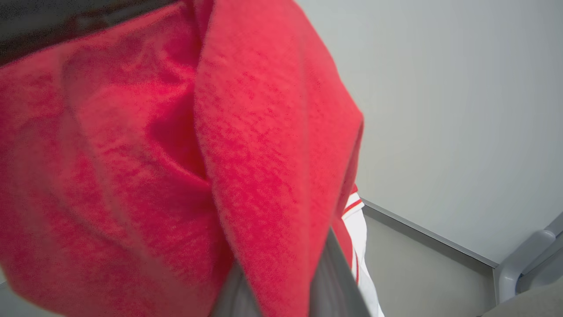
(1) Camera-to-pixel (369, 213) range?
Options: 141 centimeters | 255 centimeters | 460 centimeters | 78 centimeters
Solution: 78 centimeters
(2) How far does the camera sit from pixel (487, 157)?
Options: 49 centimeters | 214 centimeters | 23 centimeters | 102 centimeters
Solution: 49 centimeters
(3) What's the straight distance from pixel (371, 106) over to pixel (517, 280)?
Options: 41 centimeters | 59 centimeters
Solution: 59 centimeters
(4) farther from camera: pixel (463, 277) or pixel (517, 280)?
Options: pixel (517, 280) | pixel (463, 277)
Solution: pixel (463, 277)
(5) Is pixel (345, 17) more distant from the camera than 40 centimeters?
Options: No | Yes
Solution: Yes
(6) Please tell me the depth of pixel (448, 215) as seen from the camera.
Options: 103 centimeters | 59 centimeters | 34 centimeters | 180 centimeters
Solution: 59 centimeters
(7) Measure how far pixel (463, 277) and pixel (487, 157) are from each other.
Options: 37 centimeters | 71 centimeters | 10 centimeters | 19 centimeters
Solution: 37 centimeters
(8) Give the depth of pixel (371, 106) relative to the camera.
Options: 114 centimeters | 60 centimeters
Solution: 60 centimeters
